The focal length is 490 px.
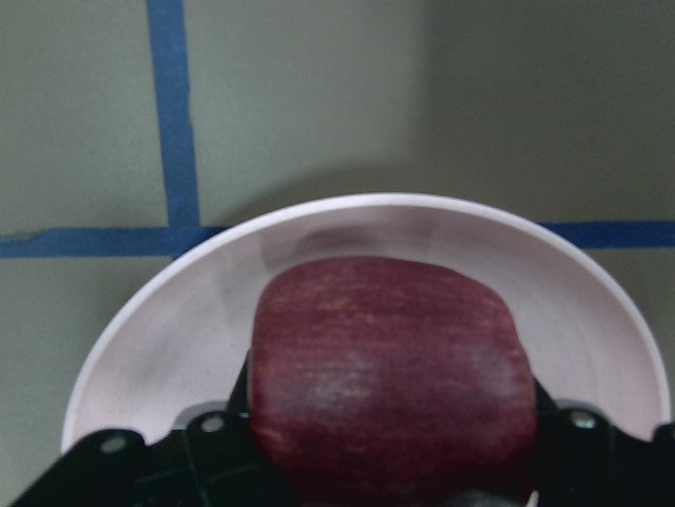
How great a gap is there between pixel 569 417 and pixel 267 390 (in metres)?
0.068

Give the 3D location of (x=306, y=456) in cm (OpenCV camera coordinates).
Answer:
(-0.9, 4.7, 11.3)

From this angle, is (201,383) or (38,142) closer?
(38,142)

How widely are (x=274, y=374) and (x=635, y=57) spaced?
0.147m

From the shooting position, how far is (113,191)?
15.9 cm

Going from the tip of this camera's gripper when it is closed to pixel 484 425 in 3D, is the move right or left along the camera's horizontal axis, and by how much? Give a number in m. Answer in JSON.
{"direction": "right", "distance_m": 0.021}

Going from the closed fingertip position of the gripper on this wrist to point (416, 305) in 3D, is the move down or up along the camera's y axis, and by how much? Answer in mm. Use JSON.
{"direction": "up", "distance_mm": 25}

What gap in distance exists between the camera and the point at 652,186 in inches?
6.72

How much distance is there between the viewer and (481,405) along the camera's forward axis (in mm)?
116

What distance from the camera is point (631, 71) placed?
157mm

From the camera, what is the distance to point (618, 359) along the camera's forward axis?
0.167 m

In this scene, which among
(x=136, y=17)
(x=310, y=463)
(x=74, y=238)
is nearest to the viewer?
(x=310, y=463)

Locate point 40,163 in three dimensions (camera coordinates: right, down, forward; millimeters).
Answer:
(-96, -28, 155)

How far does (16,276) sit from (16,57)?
0.232ft

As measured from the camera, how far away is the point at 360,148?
0.523 ft

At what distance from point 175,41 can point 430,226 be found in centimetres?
9.4

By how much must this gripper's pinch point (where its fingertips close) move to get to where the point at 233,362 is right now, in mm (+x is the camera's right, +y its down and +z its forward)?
(-52, 2, 20)

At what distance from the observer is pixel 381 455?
0.373 feet

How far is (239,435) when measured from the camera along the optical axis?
0.104 metres

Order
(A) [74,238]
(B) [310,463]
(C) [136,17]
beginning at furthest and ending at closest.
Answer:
(A) [74,238], (C) [136,17], (B) [310,463]

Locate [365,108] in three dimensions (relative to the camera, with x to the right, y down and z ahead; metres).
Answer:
(0.006, -0.045, 0.155)

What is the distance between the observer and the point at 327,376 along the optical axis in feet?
0.385

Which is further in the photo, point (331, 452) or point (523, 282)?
point (523, 282)

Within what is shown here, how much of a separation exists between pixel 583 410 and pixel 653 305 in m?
0.101

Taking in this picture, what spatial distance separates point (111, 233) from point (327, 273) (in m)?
0.079

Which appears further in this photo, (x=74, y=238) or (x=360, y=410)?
(x=74, y=238)

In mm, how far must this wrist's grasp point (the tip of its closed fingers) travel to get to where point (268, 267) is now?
49
